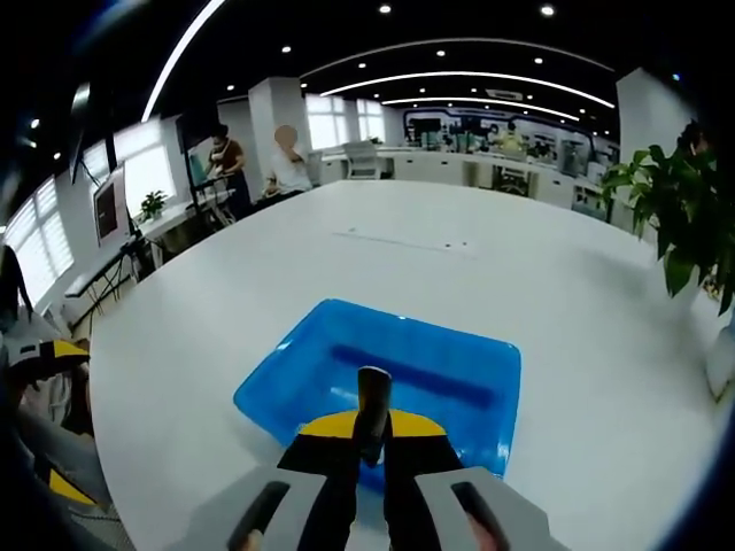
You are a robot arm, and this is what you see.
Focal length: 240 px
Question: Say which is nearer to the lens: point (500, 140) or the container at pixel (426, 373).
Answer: Comparing point (500, 140) with the container at pixel (426, 373), the nearer to the camera is the container at pixel (426, 373).

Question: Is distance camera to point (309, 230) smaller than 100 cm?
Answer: Yes

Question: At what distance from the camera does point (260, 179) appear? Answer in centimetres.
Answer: The distance between the lens and point (260, 179) is 390.8 cm.

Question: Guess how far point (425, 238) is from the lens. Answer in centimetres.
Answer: The camera sees point (425, 238) at a depth of 44.3 cm.

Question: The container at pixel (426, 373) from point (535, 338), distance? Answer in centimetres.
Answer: The distance separating the container at pixel (426, 373) and point (535, 338) is roughly 13.8 cm.

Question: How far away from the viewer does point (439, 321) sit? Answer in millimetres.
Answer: The z-distance from the camera to point (439, 321) is 260 mm.

